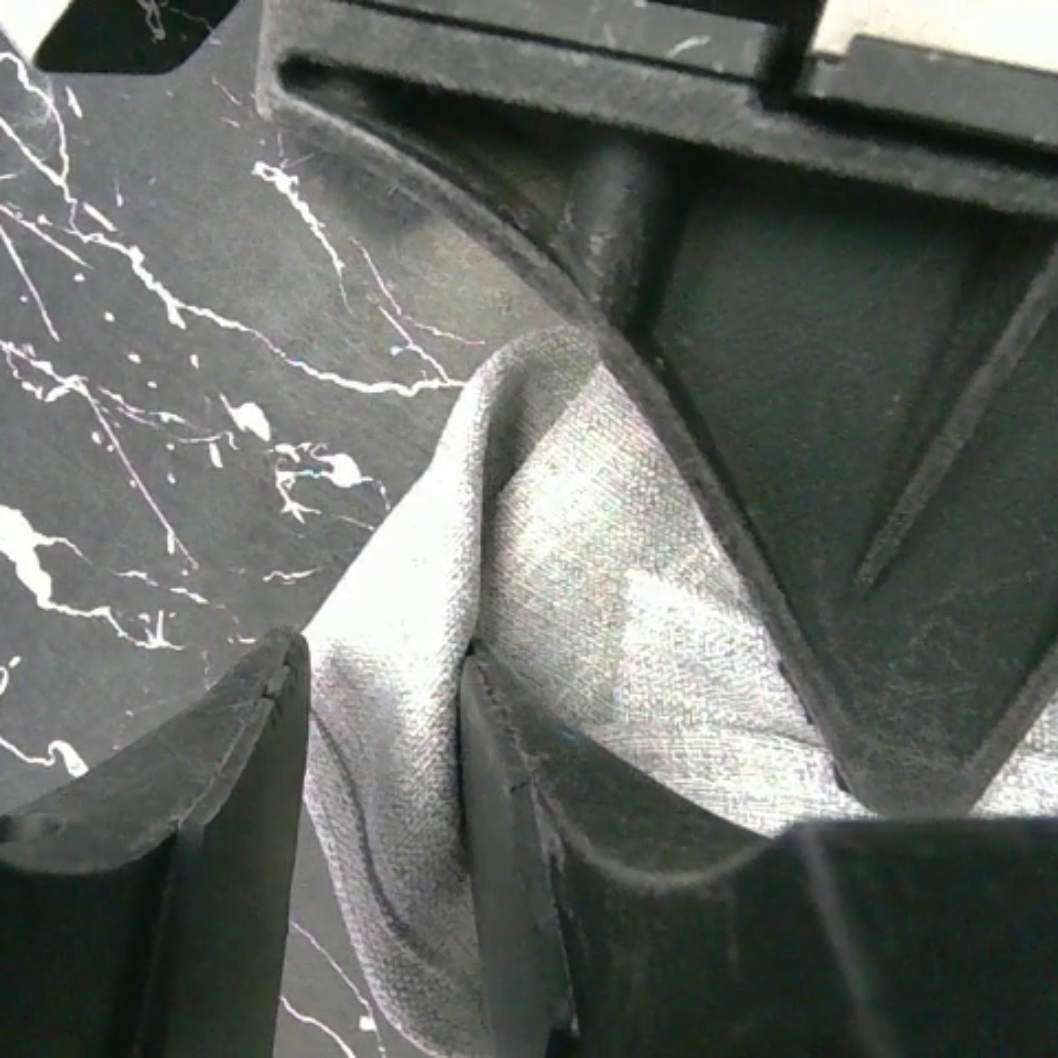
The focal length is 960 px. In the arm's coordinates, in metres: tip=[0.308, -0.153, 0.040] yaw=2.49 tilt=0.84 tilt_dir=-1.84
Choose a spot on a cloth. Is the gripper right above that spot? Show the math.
Cloth: pixel (543, 552)
Spot straight below the gripper: (388, 645)
Error right in the image ~ 0.022 m
Error up in the image ~ 0.016 m
Image right, in the arm's axes = (cos(yaw), sin(yaw)) = (cos(2.49), sin(2.49)) = (-0.795, 0.606)
Image up, in the arm's axes = (-sin(yaw), cos(yaw)) = (-0.606, -0.795)
Move = error right * image right + error up * image up = 0.022 * (-0.795, 0.606) + 0.016 * (-0.606, -0.795) = (-0.027, 0.001) m
Target = tip + move = (0.308, -0.153) + (-0.027, 0.001) = (0.281, -0.152) m
Distance to move = sqrt((-0.027)**2 + 0.001**2) = 0.027 m
Lined up (within 0.02 m)? 0.027 >= 0.02, so no
